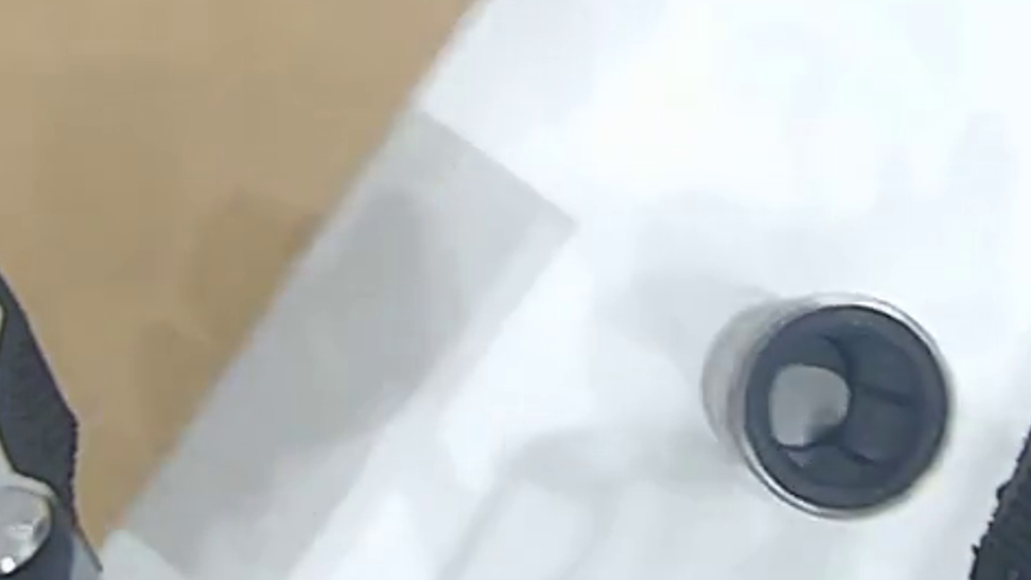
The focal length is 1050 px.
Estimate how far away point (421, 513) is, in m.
0.31
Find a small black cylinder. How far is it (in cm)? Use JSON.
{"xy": [837, 408], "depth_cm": 26.9}
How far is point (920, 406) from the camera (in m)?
0.24
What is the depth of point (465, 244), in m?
0.32
